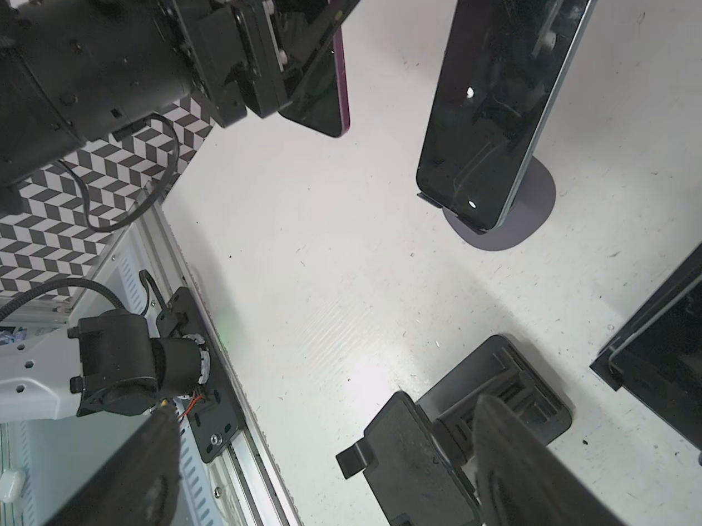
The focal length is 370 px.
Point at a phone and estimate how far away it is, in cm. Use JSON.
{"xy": [526, 0], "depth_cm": 19.0}
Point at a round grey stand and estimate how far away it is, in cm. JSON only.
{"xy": [537, 192], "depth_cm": 29.4}
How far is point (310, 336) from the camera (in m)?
0.38
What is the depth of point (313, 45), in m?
0.19
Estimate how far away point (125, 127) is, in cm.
17.7
